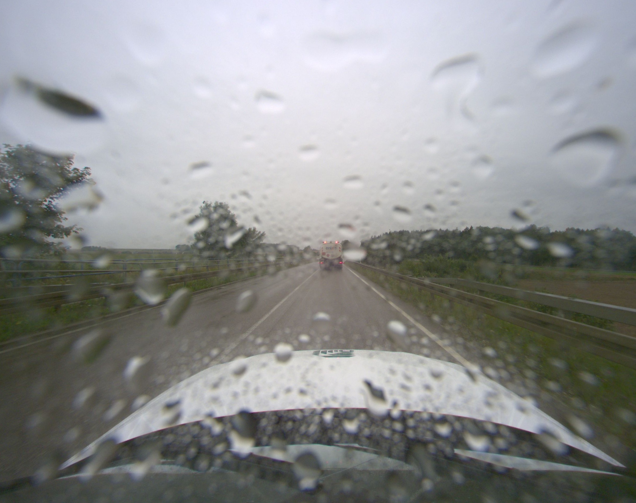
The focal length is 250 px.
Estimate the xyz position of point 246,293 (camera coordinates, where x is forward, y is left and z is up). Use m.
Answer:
(10.42, 2.85, -1.68)

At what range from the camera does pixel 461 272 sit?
63.0ft

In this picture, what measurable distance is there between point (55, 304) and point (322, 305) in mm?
6283

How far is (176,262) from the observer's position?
16835 mm

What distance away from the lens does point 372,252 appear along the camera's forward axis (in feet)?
153

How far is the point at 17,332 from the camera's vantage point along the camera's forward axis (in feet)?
16.6

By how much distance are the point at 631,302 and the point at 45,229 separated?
294ft

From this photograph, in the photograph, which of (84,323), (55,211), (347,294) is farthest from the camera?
(55,211)

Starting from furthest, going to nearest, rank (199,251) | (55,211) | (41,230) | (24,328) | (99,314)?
1. (199,251)
2. (55,211)
3. (41,230)
4. (99,314)
5. (24,328)

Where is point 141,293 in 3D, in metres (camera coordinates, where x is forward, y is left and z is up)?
(9.00, 6.00, -1.43)

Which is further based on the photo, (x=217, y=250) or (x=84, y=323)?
(x=217, y=250)

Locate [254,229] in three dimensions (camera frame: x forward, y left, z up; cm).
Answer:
(3872, 939, 330)

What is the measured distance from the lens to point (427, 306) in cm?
699

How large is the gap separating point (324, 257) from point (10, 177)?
2063 centimetres

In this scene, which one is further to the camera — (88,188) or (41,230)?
(88,188)

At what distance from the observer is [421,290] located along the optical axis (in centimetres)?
922

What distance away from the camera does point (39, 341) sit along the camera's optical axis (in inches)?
206

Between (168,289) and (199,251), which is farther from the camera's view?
(199,251)

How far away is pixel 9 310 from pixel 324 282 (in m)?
22.3

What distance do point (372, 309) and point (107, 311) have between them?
6868 millimetres

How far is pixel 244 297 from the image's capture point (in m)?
9.42

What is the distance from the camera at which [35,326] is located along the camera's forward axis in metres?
5.23

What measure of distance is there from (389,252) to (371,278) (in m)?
18.0
